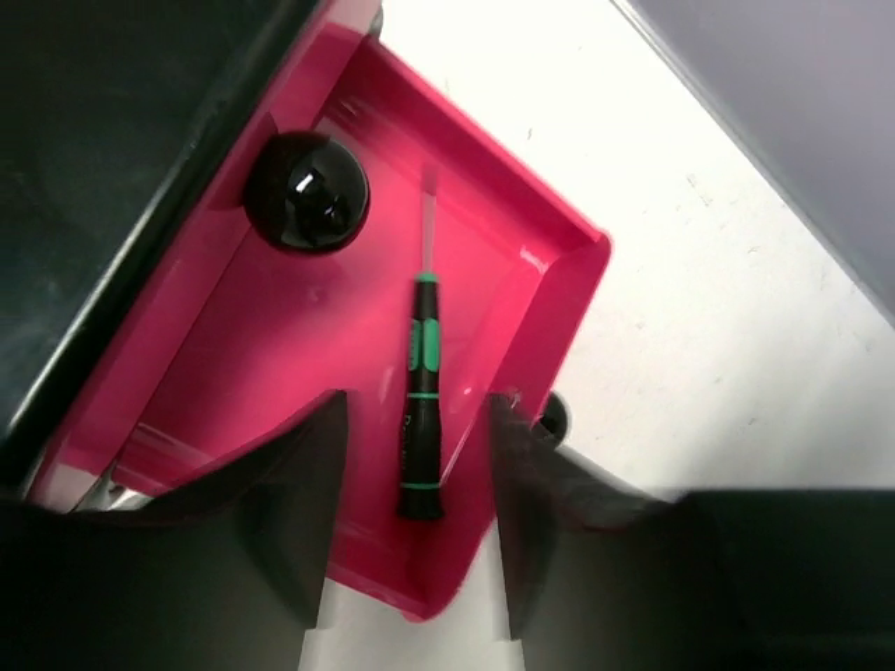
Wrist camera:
The round black knob at (305, 196) is located 6.0 cm from the end effector's fingertips.
The Euclidean distance from the gripper fingertips to the screwdriver at (421, 429) is 7.1 cm.
